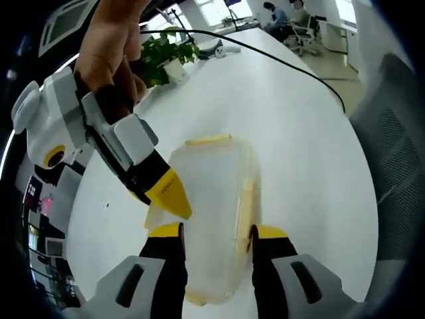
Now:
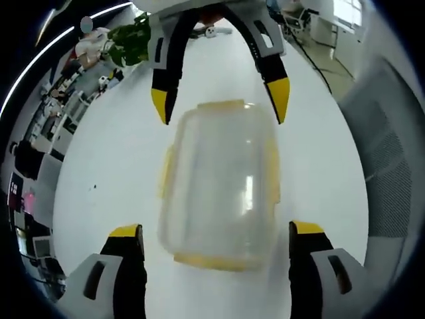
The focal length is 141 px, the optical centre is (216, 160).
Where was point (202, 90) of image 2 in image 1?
[206, 117]
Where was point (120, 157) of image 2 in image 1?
hidden
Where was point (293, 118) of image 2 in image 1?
[296, 145]
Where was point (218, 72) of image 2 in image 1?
[222, 97]
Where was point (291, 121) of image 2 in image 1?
[294, 149]
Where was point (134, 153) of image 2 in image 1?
hidden
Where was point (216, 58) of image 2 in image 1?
[223, 81]
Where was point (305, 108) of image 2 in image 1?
[311, 131]
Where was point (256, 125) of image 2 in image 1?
[255, 156]
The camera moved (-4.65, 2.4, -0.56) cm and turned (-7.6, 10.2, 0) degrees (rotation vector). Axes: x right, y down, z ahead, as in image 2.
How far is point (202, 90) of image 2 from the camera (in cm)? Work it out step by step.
Same point in image 1: (206, 117)
Lens distortion: too large to triangulate
Estimated depth ≈ 30.1 cm
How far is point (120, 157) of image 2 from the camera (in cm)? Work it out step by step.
Same point in image 1: hidden, so can't triangulate
Estimated depth ≈ 27.9 cm
